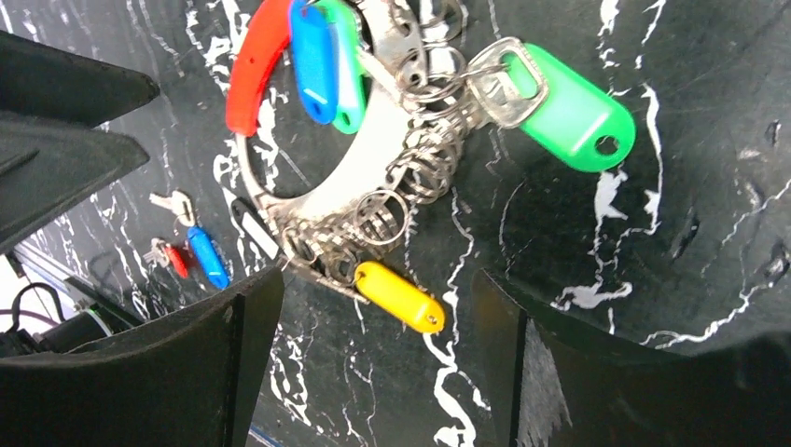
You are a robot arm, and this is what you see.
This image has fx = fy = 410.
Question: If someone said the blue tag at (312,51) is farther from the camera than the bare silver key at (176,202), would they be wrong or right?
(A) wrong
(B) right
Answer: A

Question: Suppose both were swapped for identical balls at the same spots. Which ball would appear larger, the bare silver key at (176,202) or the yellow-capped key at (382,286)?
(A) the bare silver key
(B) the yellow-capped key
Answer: B

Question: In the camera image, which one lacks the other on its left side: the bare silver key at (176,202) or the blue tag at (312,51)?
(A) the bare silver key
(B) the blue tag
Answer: A

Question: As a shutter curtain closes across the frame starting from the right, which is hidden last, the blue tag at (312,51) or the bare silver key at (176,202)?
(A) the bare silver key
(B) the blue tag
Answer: A

